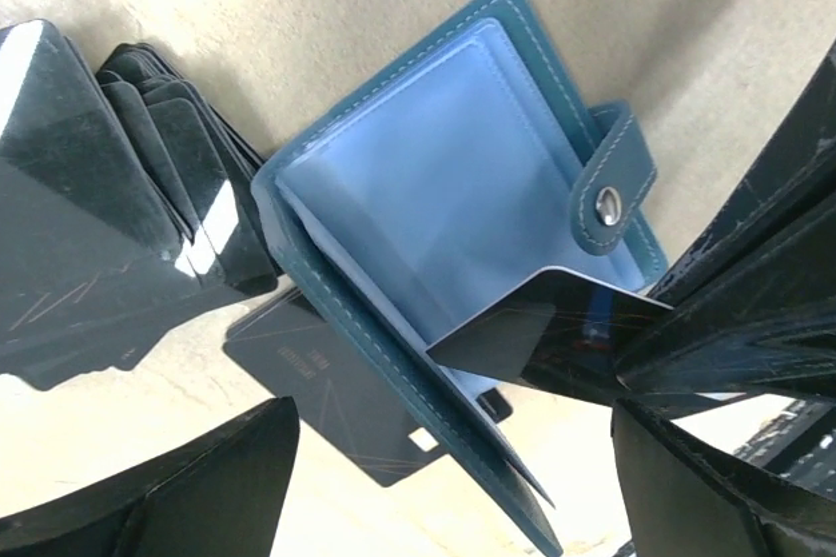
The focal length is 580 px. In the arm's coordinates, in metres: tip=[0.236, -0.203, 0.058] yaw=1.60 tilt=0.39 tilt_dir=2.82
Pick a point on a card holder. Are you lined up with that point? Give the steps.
Card holder: at (460, 183)
Going straight down, the gripper lands at: (440, 337)
Offset right in the image ≈ 0.006 m
Offset up in the image ≈ 0.048 m
Image right, in the arm's axes = (cos(yaw), sin(yaw)) = (cos(1.60), sin(1.60)) = (-0.029, 1.000)
Image up, in the arm's axes = (-sin(yaw), cos(yaw)) = (-1.000, -0.029)
Move = offset right × image right + offset up × image up = 0.006 × (-0.029, 1.000) + 0.048 × (-1.000, -0.029) = (-0.048, 0.005) m
New position = tip + move = (0.236, -0.203) + (-0.048, 0.005) = (0.188, -0.198) m
Length of the move = √((-0.048)² + 0.005²) = 0.048 m
Lined up (within 0.02 m)? 0.048 ≥ 0.02, so no
